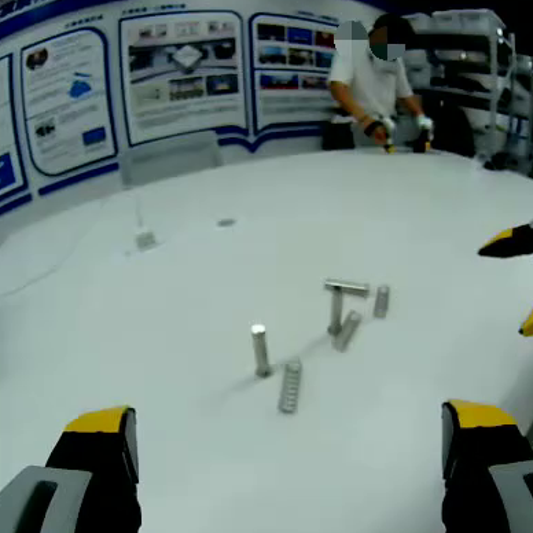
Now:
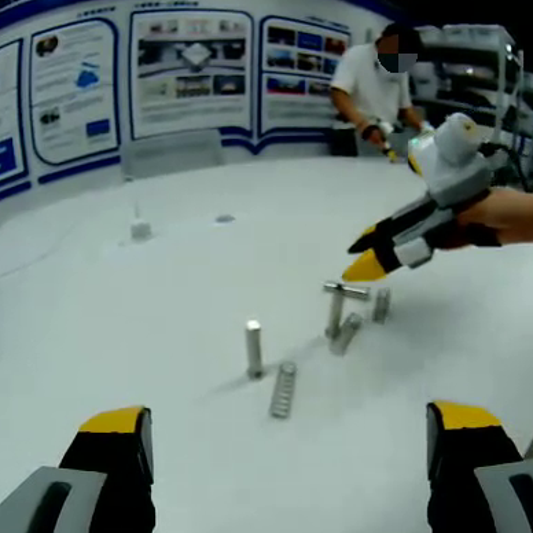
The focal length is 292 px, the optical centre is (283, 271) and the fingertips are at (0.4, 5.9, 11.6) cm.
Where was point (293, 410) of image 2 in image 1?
[299, 405]
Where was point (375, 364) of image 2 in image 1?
[378, 358]
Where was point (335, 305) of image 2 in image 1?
[336, 303]
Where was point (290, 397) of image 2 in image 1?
[296, 393]
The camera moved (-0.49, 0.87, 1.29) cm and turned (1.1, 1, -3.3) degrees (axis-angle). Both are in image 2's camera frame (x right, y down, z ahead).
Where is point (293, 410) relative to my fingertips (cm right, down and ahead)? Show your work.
Match in image 1: (299, 405)
Lens distortion: too large to triangulate
Depth ≈ 22.2 cm
Right of the camera ≈ 0.8 cm
Down from the camera ≈ 11.4 cm
Offset = (right, down, depth) - fingertips = (0.8, 11.4, 22.2) - (0.4, 5.9, 11.6) = (0.4, 5.5, 10.6) cm
Is that point where the fingertips would close? no
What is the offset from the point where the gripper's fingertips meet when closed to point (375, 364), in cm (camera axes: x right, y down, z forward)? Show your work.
Match in image 1: (378, 358)
Lens distortion: small
Corrected for the turn = (378, 358) rotated by (-1.1, -1, 3.3) degrees = (368, 369)
Shift in x = 368 - 375 = -7 px, too small to triangulate
Depth ≈ 26.3 cm
Right of the camera ≈ 9.0 cm
Down from the camera ≈ 9.0 cm
Offset = (right, down, depth) - fingertips = (9.0, 9.0, 26.3) - (0.4, 5.9, 11.6) = (8.6, 3.1, 14.7) cm
Is that point where the fingertips would close? no
